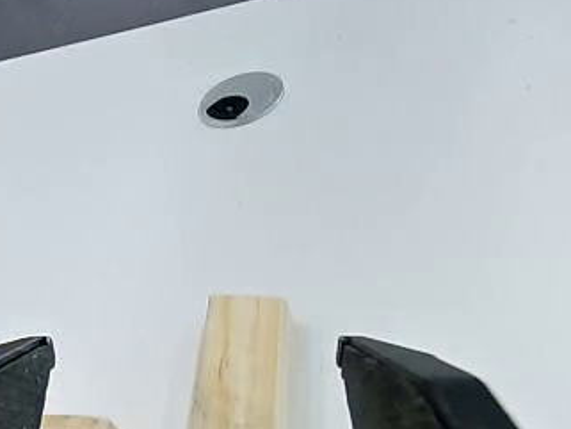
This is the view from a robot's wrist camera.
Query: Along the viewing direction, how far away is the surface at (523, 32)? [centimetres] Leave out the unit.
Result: 35.5
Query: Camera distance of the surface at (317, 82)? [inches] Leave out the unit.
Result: 14.5
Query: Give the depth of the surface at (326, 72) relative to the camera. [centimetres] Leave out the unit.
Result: 37.4
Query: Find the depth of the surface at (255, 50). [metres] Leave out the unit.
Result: 0.413
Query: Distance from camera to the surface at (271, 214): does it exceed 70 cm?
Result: no
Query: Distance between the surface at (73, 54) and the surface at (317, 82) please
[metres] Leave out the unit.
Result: 0.242
